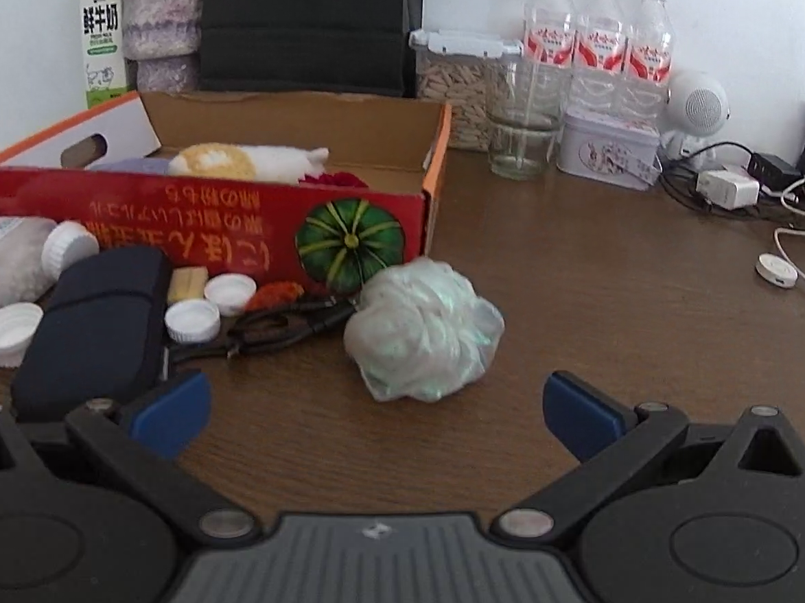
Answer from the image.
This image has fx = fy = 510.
If you cropped inward from the right edge of this photo, which would be cut off first, the bottle located at (642, 99) or the white cap located at (191, 320)?
Answer:
the bottle
Which would be the incorrect pick if the instruction was 'take the one on the right in this view', the bottle located at (642, 99) or the white cap located at (191, 320)?
Answer:
the white cap
Imagine walking toward the camera from a point far beyond both objects along its line of sight. Which would you reach first, the white cap located at (191, 320) or the bottle located at (642, 99)?
Answer:
the bottle
